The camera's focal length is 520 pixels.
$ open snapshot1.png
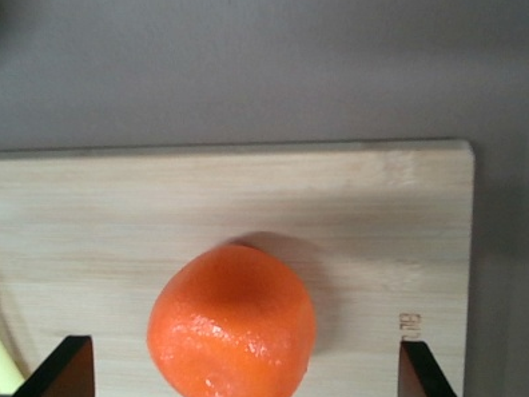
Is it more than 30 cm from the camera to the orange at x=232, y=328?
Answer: no
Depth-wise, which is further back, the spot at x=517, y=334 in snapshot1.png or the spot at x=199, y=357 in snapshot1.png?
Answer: That would be the spot at x=517, y=334 in snapshot1.png.
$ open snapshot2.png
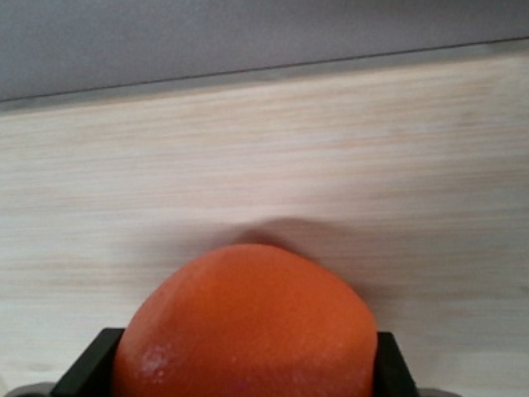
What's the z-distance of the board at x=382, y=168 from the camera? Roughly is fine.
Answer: 14 cm.
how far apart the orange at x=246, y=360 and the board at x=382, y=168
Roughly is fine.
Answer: Approximately 6 cm.
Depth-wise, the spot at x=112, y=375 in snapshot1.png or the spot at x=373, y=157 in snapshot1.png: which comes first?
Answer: The spot at x=373, y=157 in snapshot1.png, it seems.
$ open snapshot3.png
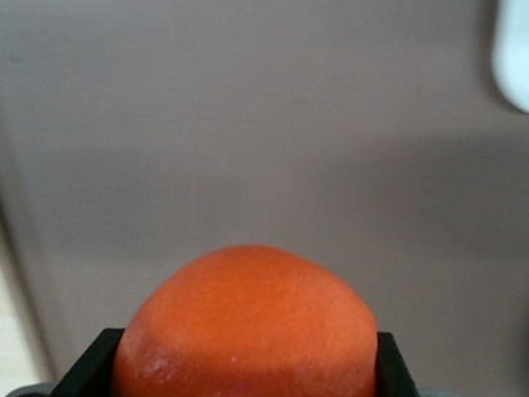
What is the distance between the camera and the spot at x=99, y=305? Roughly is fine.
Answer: The spot at x=99, y=305 sits about 37 cm away.
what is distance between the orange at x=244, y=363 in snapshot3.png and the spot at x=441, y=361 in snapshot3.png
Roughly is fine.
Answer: They're about 27 cm apart.
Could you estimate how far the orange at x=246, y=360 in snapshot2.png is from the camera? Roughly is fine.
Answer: Close to 12 cm.
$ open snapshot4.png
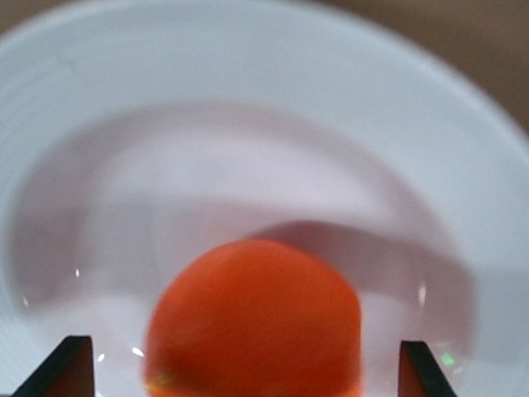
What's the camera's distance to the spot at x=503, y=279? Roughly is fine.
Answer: I'd estimate 15 cm.
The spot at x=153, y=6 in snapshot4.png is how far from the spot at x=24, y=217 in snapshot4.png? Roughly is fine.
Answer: I'd say 9 cm.
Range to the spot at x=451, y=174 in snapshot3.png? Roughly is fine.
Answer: It's roughly 29 cm from the lens.
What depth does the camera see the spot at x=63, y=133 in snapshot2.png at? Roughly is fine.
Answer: Approximately 16 cm.
